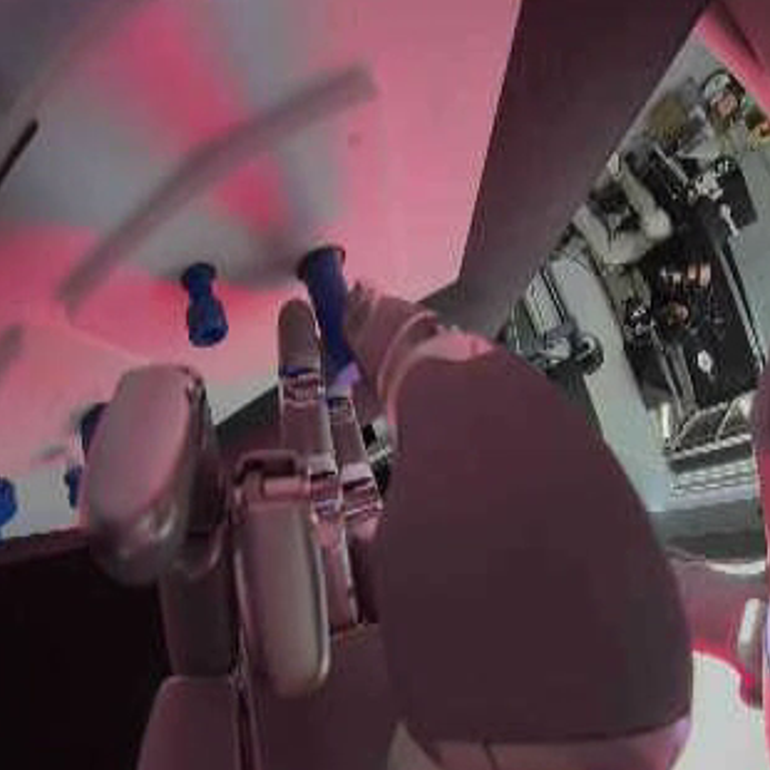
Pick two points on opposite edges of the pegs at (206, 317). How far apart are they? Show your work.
Physical size ≈ 2.3 cm
Edges: (200, 263), (210, 347)
Size in pixels = √((210 - 200)² + (347 - 263)²) = 85 px
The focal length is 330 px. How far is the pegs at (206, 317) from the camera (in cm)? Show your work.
Depth = focal length × physical size / size in pixels = 330 × 2.3 / 85 = 8.9 cm
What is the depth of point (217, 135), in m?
0.061
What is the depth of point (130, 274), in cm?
7.5
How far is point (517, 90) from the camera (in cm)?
10.0
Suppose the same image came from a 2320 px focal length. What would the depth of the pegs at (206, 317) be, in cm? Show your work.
Depth = focal length × physical size / size in pixels = 2320 × 2.3 / 85 = 62.8 cm
